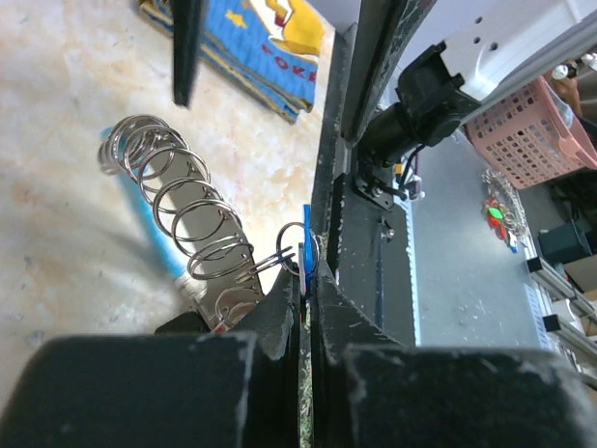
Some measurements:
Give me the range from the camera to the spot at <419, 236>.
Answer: Approximately 50.5 cm.
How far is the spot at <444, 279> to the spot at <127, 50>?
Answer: Approximately 44.4 cm.
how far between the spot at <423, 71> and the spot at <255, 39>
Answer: Approximately 19.1 cm.
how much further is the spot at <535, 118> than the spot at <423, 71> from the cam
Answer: Approximately 33.7 cm.
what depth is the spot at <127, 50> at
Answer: Approximately 31.5 cm.
